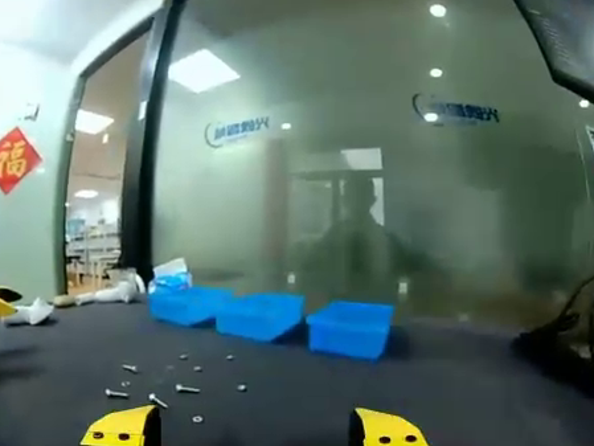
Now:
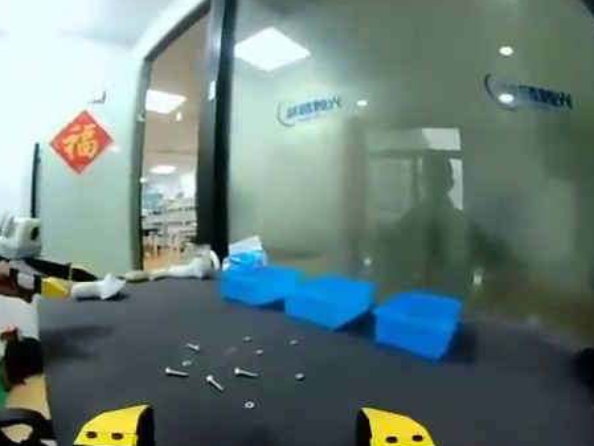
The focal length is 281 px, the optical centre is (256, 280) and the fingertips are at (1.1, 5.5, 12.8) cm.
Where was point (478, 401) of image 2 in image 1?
[425, 391]
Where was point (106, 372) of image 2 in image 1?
[46, 398]
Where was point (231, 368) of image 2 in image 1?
[173, 386]
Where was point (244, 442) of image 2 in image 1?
out of view
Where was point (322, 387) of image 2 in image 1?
[267, 395]
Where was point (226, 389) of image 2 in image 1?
[171, 406]
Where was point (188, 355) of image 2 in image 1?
[126, 376]
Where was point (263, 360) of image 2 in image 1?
[203, 376]
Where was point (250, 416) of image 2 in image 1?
[202, 429]
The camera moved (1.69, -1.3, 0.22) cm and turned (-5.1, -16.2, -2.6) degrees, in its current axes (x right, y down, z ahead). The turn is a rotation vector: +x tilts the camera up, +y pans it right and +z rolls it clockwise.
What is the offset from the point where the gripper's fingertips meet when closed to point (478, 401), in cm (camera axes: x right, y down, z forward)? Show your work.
In image 1: (425, 391)
Lens distortion: too large to triangulate
Depth ≈ 21.3 cm
Right of the camera ≈ 24.2 cm
Down from the camera ≈ 13.3 cm
From the fingertips = (right, down, depth) - fingertips = (24.2, 13.3, 21.3) - (1.1, 5.5, 12.8) = (23.1, 7.8, 8.5) cm
Between the fingers? no
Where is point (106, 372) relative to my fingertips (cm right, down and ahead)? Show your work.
In image 1: (46, 398)
Lens distortion: too large to triangulate
Depth ≈ 29.0 cm
Right of the camera ≈ -18.0 cm
Down from the camera ≈ 11.1 cm
From the fingertips = (right, down, depth) - fingertips = (-18.0, 11.1, 29.0) - (1.1, 5.5, 12.8) = (-19.1, 5.6, 16.2) cm
Between the fingers? no
